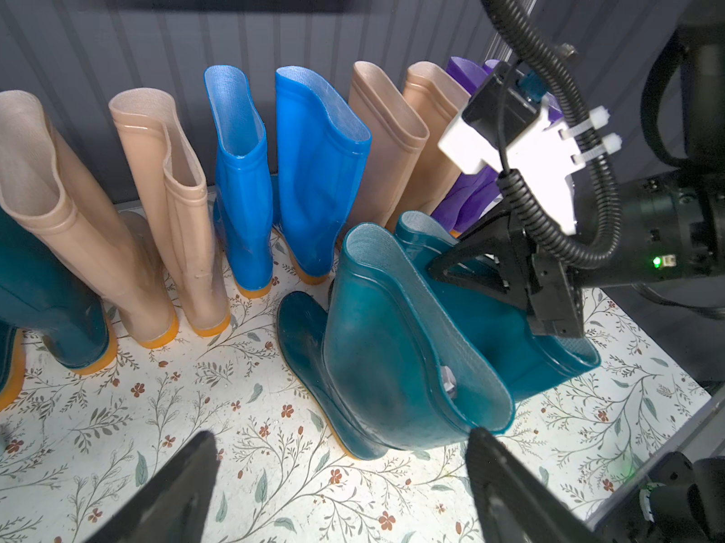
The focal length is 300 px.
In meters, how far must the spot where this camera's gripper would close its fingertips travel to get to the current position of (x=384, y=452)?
0.309

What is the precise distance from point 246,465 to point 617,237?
408mm

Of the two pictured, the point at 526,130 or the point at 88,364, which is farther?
the point at 88,364

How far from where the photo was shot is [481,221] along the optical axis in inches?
9.22

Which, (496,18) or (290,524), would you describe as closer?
(496,18)

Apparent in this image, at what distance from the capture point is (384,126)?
36.8cm

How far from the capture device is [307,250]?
470 mm

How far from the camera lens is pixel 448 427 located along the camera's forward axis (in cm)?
18.7

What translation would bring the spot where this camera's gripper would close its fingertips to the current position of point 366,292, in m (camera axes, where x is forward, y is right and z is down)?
(0.139, 0.010, -0.035)

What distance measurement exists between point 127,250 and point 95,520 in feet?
0.888

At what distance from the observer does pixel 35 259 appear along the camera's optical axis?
248 millimetres

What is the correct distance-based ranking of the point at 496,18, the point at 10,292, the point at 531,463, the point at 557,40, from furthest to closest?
the point at 557,40 → the point at 531,463 → the point at 10,292 → the point at 496,18

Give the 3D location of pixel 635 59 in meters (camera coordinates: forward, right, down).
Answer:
(0.565, 0.470, -0.344)

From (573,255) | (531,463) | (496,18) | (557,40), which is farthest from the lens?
(557,40)

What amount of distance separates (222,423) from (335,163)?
0.333 metres

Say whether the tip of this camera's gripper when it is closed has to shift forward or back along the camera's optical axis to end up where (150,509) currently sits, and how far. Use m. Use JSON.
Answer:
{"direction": "back", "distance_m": 0.034}

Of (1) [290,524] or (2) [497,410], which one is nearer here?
(2) [497,410]

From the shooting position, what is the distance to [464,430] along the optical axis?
0.590 ft

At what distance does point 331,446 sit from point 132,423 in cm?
24.8

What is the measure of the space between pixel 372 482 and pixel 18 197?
1.413 ft

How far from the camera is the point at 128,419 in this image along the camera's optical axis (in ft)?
1.172

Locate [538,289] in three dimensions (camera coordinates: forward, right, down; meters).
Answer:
(0.193, 0.105, 0.010)

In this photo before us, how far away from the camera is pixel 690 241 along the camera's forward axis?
0.543ft

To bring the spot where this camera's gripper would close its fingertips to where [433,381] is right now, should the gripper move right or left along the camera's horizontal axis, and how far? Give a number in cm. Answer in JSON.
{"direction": "right", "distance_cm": 5.1}

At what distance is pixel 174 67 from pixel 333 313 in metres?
0.472

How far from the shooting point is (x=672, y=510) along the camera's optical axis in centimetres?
40.0

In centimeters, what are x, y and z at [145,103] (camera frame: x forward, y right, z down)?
(28.1, -21.3, -15.4)
